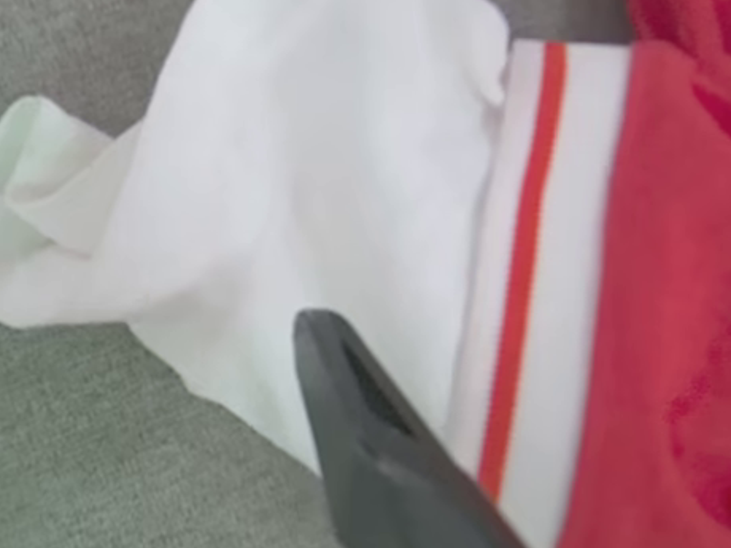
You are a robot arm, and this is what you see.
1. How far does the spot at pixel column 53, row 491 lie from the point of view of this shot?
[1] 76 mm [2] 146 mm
[2] 146 mm
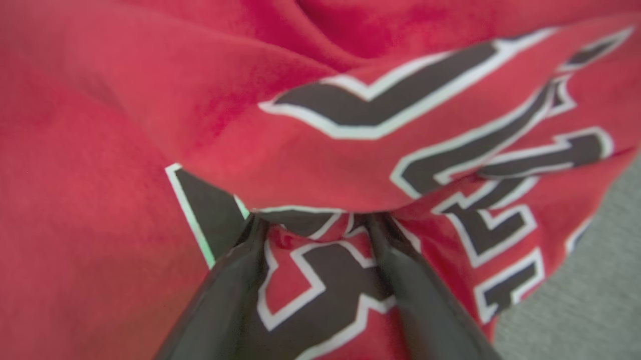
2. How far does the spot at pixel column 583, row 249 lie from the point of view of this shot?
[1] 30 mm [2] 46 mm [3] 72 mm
[3] 72 mm
